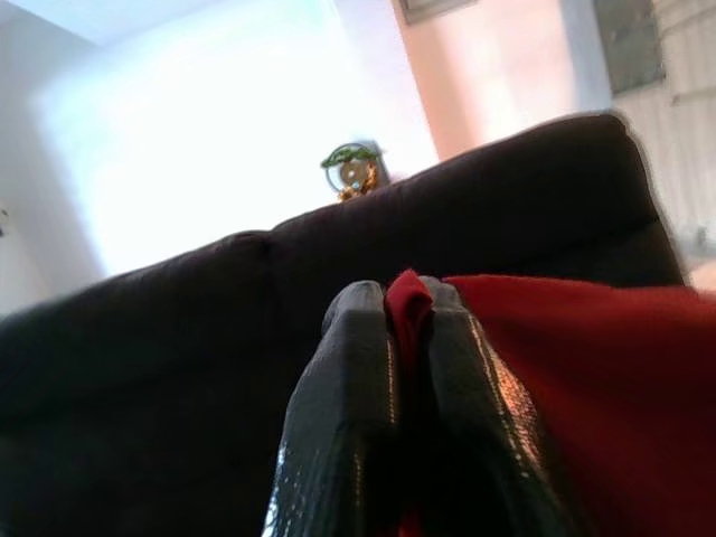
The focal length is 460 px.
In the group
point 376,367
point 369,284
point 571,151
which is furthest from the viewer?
point 571,151

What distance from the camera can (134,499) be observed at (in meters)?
0.748

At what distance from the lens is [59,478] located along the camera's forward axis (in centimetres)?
76.5

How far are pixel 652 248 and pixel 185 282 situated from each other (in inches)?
29.95

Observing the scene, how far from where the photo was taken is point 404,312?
74mm

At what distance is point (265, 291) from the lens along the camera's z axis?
0.755m

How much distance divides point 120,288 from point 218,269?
0.180 meters

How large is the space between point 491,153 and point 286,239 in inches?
14.31

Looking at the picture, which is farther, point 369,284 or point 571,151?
point 571,151

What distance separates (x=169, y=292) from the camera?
2.501ft

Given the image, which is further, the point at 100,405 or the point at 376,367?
the point at 100,405

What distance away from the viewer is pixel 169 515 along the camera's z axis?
0.739m

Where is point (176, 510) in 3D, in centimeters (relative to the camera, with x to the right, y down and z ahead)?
(-30.5, 40.0, 73.8)

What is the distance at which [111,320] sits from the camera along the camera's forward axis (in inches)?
30.30

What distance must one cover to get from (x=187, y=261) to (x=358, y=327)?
76.9 centimetres

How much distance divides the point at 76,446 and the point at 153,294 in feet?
0.962

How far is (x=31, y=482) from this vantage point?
77.1 cm

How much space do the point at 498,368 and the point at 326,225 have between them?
701mm

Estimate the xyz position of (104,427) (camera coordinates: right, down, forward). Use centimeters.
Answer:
(-43.9, 27.6, 76.9)

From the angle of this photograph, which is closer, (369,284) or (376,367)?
(376,367)

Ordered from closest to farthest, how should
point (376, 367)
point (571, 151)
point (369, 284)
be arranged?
1. point (376, 367)
2. point (369, 284)
3. point (571, 151)

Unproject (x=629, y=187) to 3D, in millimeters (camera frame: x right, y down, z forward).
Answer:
(429, -126, 732)

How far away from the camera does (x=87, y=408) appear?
78.2cm
